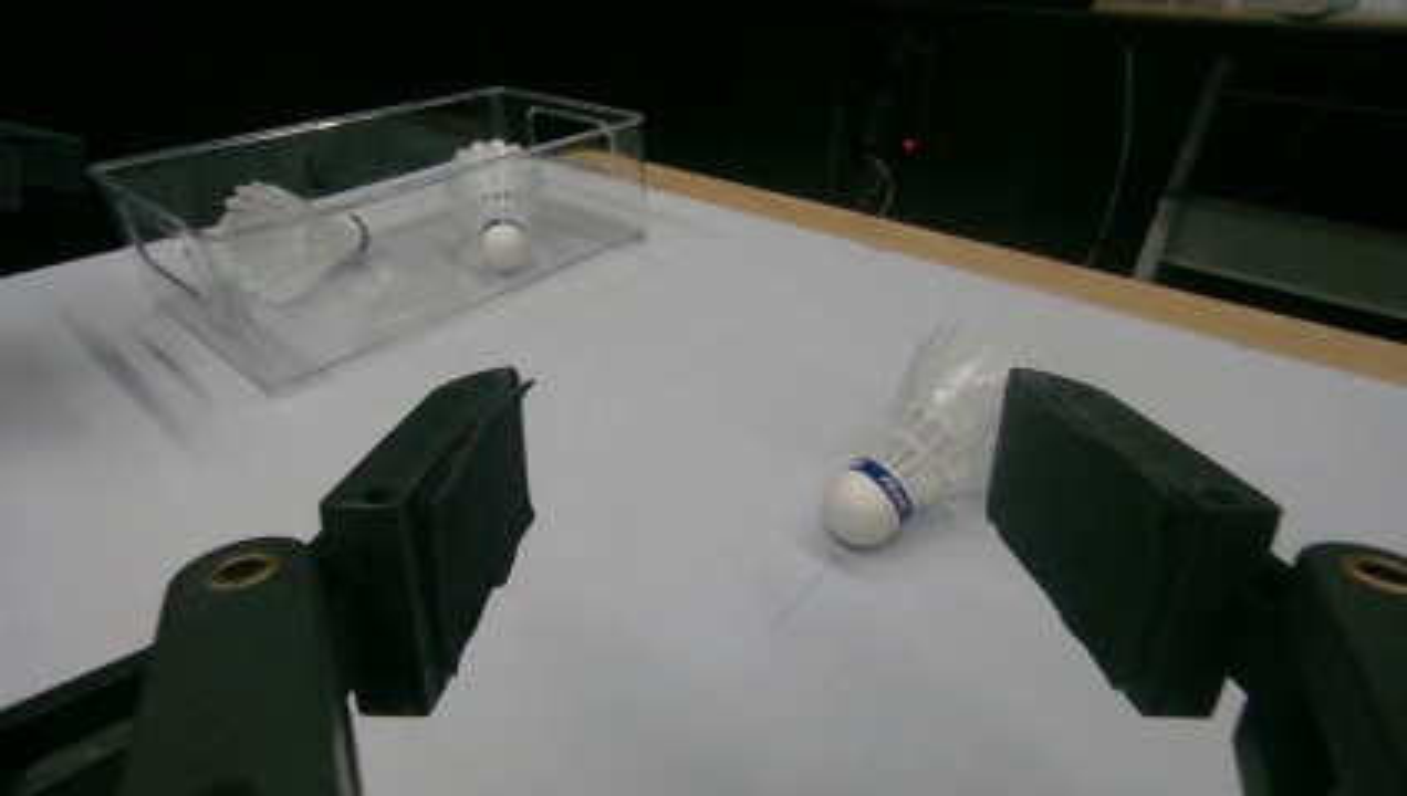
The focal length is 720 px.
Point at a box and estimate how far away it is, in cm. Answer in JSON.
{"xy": [320, 233], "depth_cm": 30.9}
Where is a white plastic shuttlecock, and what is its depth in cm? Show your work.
Position in the image: (924, 465)
Opposite edges: (869, 547), (997, 345)
Span in the image = √((997 - 869)² + (547 - 345)²) = 239 px
Actual span ≈ 8.0 cm
Depth = focal length × actual span / span in the image = 720 × 8.0 / 239 = 24.1 cm
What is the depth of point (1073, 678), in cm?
19.8
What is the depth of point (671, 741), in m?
0.186
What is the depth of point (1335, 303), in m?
1.323
